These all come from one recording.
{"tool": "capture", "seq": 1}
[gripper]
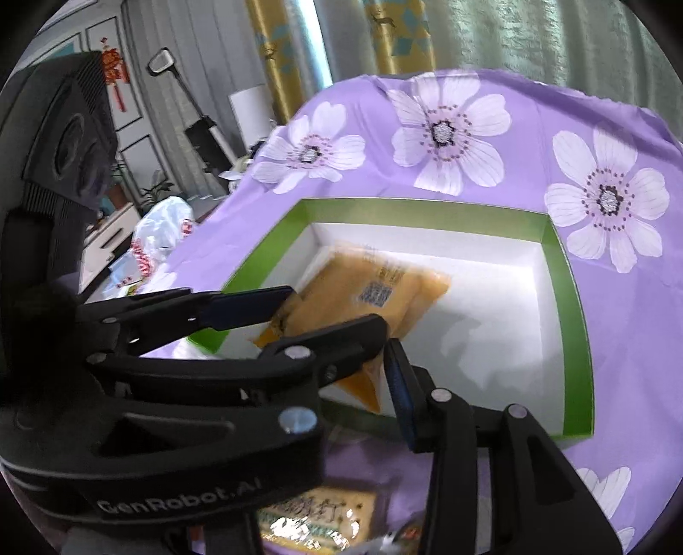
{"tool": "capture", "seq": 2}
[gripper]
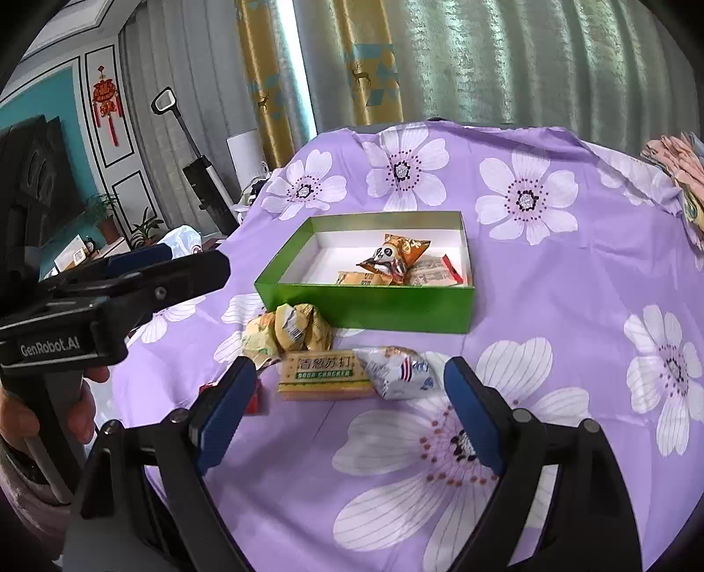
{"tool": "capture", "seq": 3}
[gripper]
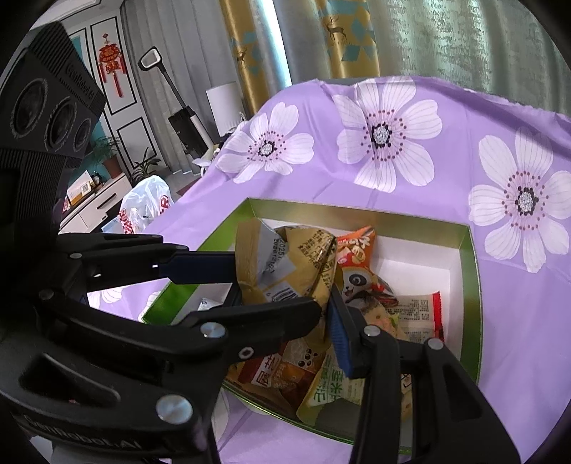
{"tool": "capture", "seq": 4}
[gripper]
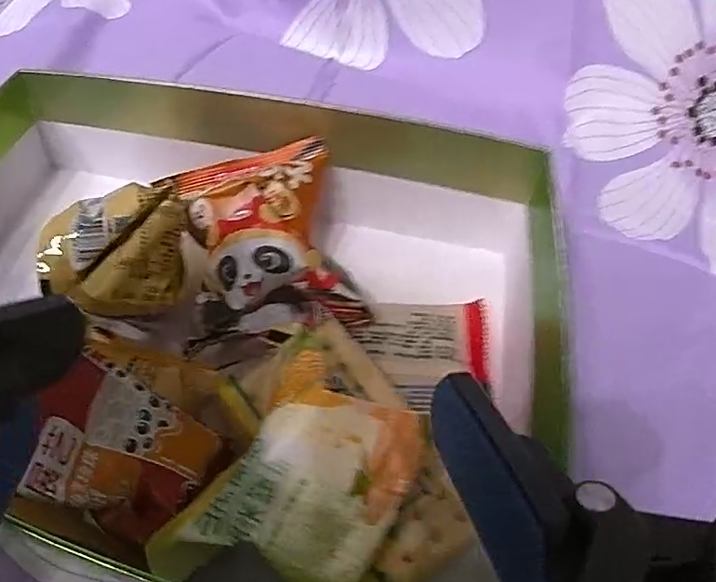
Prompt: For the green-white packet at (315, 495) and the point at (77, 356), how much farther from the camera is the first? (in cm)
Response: 5.4

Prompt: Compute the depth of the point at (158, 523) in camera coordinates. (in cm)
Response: 16.1

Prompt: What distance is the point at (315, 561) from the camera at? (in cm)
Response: 14.6

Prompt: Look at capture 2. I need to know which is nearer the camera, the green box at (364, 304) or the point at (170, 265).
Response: point at (170, 265)

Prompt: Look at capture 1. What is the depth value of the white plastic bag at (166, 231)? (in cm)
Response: 65.1

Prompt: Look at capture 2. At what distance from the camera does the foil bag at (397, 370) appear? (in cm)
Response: 22.2

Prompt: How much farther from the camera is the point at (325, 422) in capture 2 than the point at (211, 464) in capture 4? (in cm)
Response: 5.8

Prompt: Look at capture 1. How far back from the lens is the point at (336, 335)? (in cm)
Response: 8.3

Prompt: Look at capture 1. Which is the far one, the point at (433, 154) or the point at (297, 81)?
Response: point at (297, 81)

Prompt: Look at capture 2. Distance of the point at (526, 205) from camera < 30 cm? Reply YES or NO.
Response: NO.

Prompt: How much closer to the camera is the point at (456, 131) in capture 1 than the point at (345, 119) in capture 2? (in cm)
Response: 66.4

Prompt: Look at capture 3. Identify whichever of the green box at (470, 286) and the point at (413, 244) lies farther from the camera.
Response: point at (413, 244)

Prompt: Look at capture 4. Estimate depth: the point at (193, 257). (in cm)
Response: 24.7

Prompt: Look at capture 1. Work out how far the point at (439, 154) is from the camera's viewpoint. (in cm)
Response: 38.4

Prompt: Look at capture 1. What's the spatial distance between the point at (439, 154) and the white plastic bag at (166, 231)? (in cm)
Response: 74.5

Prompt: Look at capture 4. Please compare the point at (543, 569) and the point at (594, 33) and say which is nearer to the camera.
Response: point at (543, 569)

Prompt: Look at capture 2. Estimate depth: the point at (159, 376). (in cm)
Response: 30.2

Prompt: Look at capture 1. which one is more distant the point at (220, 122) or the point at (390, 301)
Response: point at (220, 122)

